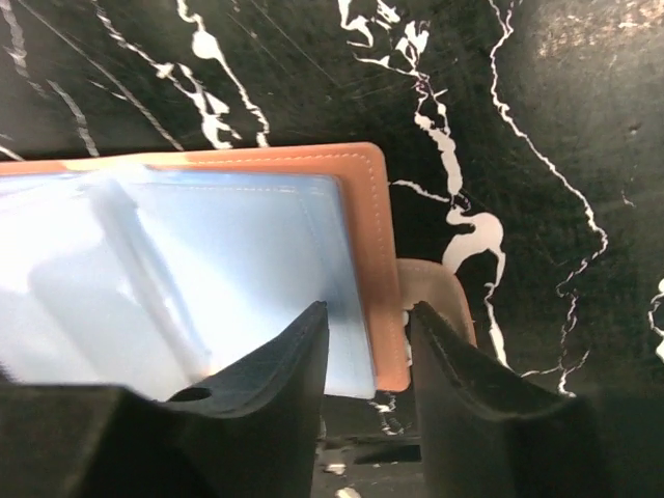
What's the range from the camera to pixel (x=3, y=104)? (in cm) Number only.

14.6

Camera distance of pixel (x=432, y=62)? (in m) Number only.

0.108

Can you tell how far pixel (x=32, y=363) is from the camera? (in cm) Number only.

16.8

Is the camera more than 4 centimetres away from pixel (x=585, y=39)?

Yes

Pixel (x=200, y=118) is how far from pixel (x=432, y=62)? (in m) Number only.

0.067

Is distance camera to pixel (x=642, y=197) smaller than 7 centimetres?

No

